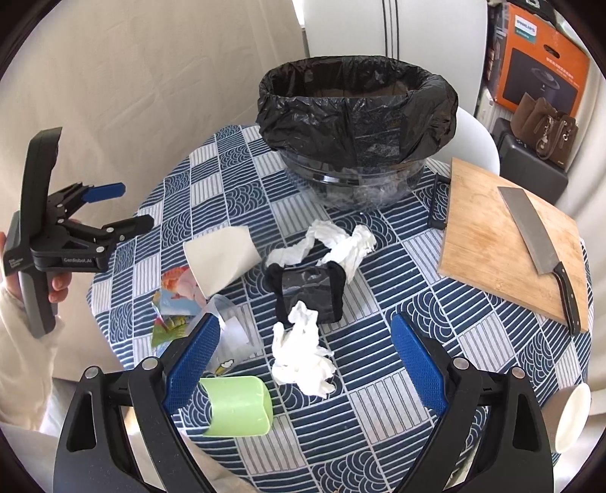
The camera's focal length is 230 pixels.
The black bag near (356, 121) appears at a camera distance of 7.4 inches.
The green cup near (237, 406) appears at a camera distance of 7.9 inches.
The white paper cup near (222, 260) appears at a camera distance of 11.0 inches.
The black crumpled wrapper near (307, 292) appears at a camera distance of 8.9 inches.
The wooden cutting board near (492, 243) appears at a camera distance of 10.0 inches.
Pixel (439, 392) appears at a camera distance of 2.4 inches.
